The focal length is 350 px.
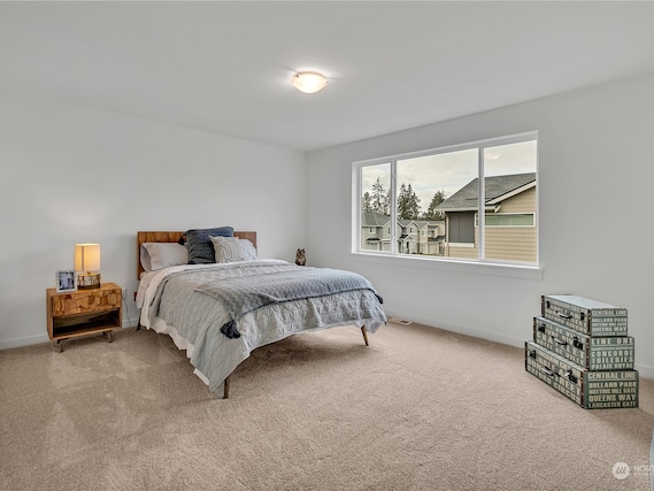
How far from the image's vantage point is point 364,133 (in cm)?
453

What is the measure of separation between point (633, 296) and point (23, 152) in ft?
18.0

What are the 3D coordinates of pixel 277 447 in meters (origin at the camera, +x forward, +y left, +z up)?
(1.86, 0.26, -1.07)

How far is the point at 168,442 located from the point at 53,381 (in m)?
1.37

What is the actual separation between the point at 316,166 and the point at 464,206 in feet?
8.02

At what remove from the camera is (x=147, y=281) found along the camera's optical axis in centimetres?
367

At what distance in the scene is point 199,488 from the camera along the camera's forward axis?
1.58 m

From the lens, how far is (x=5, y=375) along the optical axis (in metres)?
2.70

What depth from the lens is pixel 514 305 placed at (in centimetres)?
345

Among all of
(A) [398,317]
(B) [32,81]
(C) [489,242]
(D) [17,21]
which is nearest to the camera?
(D) [17,21]

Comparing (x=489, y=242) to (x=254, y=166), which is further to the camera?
(x=254, y=166)

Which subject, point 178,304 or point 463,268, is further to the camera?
point 463,268

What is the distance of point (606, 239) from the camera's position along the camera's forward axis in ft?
9.55

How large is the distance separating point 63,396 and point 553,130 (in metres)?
4.42

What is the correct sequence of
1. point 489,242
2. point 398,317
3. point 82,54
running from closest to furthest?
1. point 82,54
2. point 489,242
3. point 398,317

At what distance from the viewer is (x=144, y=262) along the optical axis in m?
3.97

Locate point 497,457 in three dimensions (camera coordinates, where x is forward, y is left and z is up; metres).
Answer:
(1.79, -0.87, -1.08)

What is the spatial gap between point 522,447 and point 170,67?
11.2ft

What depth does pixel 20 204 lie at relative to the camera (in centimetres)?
332

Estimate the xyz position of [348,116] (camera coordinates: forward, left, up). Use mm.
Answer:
(3832, -240, 1404)

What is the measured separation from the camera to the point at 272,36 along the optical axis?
225cm

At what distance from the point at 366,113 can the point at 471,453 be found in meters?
3.13

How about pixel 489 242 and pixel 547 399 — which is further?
pixel 489 242
